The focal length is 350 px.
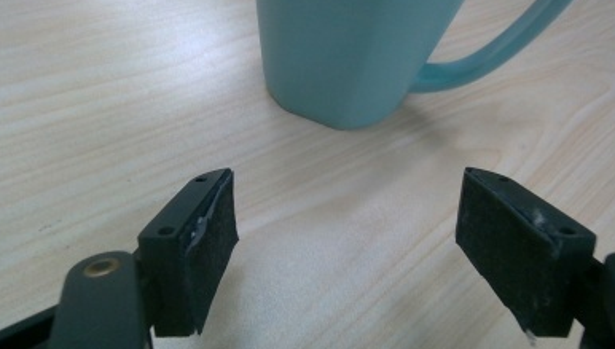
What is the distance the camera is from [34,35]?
169 millimetres

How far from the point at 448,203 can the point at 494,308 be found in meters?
0.043

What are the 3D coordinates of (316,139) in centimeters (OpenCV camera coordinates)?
(0.4, -1.6, 15.6)

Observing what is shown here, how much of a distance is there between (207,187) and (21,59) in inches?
5.57

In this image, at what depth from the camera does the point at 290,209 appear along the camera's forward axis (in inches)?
5.29

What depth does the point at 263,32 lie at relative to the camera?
0.141m

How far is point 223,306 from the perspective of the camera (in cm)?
11.2

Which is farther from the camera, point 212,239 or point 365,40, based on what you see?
point 365,40

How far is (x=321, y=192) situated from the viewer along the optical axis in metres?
0.141

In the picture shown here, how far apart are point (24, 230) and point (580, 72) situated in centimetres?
30.2

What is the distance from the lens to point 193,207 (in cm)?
7.5

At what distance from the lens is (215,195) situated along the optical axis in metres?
0.085

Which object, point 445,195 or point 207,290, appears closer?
point 207,290

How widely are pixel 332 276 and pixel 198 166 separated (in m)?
0.068

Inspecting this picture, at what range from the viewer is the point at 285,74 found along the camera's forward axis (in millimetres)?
145

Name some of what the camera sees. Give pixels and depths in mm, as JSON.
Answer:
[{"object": "mug", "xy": [357, 45], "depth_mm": 120}]

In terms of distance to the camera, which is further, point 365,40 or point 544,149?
point 544,149

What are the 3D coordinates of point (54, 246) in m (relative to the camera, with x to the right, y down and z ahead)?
(-0.083, 0.024, 0.115)
